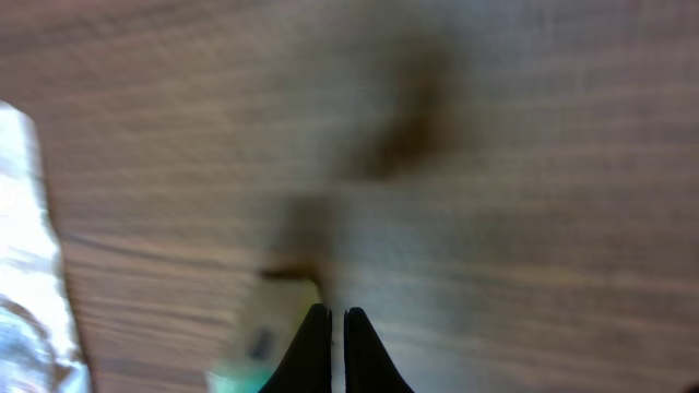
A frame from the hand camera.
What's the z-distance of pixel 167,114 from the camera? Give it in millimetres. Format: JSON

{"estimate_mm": 130}

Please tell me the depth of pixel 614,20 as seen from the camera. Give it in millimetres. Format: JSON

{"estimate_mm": 99}

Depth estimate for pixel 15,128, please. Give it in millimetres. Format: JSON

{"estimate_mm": 140}

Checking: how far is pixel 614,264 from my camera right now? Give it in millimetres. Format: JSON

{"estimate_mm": 123}

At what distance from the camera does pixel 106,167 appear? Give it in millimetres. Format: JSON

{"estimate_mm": 142}

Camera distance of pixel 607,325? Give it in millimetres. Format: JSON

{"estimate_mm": 132}

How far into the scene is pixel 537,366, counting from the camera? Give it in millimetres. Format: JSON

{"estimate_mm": 143}

